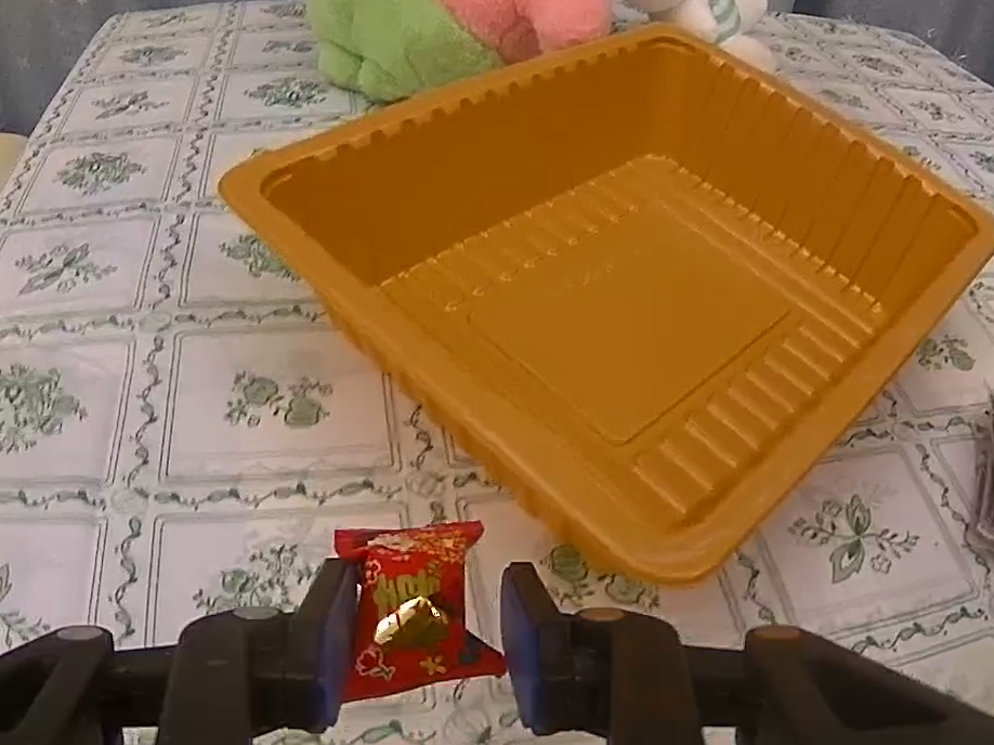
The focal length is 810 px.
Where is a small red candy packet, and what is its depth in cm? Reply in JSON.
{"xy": [413, 637], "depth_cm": 14.3}
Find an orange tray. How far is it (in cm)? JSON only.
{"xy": [648, 275], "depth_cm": 35.1}
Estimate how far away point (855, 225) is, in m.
0.347
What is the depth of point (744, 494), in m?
0.195
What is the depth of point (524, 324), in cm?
32.7
